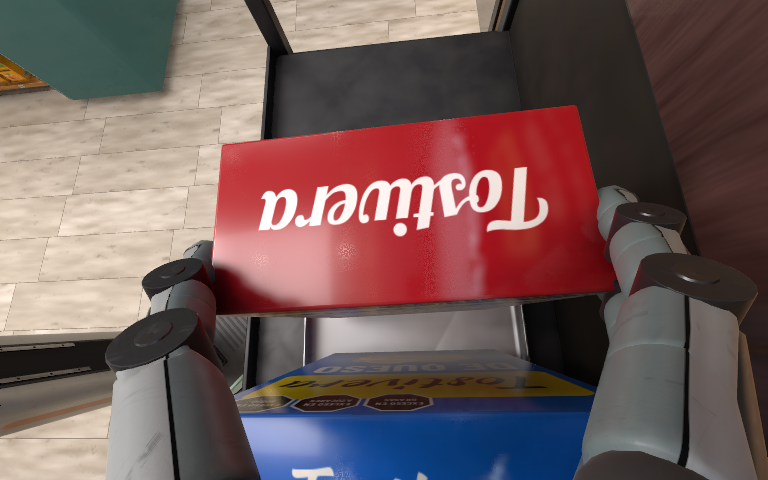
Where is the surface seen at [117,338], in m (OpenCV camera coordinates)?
(-0.066, 0.024, 0.077)

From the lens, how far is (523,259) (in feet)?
0.345

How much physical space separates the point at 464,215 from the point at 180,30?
2.762 meters

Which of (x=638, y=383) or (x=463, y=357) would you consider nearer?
(x=638, y=383)

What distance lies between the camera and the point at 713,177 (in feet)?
0.426

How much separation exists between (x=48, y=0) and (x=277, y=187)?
214.2 cm

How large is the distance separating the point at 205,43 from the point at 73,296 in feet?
5.542

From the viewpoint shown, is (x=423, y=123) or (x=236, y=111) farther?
(x=236, y=111)

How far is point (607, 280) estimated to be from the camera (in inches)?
3.97

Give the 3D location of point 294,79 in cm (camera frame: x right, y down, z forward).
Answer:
(-11.1, -19.8, 38.5)

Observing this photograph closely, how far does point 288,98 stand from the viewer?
1.245ft

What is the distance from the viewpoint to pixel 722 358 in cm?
4.9

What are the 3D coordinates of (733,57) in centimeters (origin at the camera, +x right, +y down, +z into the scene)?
(13.4, -7.0, 12.0)

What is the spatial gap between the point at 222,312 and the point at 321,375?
0.082m

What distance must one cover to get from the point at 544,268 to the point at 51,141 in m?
2.876

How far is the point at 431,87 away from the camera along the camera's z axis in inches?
14.32

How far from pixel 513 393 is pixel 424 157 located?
95 millimetres

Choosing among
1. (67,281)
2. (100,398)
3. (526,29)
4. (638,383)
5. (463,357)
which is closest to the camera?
(638,383)

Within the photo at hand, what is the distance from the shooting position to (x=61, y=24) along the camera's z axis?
146.7cm

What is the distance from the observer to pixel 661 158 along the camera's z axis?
16.1 centimetres

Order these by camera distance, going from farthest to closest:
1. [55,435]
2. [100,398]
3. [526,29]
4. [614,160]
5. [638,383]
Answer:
[55,435] > [100,398] > [526,29] > [614,160] > [638,383]

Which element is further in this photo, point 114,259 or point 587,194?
point 114,259

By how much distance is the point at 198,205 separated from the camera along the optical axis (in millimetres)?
1731
